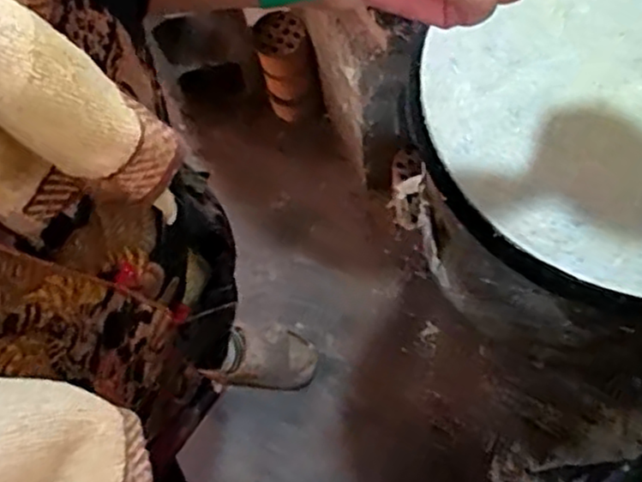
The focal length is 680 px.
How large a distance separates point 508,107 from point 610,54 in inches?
4.18

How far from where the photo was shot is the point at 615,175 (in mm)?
538

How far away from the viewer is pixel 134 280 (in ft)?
1.111

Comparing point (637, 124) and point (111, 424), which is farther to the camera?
point (637, 124)

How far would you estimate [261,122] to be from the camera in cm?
156.8

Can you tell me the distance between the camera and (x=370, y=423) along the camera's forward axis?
1.383 metres

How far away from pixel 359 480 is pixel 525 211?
0.942 metres

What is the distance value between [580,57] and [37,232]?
0.475 metres

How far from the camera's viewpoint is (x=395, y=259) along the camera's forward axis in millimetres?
1470

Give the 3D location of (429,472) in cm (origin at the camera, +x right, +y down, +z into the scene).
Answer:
(20.9, 42.7, 132.4)

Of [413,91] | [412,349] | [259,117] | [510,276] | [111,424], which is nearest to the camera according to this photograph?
[111,424]

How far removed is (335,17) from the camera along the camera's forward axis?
40.14 inches

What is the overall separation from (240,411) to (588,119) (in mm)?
1032

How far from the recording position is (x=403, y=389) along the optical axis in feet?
4.546

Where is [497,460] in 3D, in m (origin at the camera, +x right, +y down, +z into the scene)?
(0.228, 0.277, 0.893)

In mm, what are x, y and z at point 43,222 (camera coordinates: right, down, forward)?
(-109, -9, 284)

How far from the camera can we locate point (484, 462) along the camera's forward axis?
1286 millimetres

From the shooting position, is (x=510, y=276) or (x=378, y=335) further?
(x=378, y=335)

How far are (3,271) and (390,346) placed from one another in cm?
119.3

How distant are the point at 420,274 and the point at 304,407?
0.353 metres

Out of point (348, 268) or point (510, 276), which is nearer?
point (510, 276)

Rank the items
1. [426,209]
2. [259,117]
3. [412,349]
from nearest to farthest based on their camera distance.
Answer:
[426,209]
[412,349]
[259,117]

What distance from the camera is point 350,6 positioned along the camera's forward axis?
99.6 centimetres
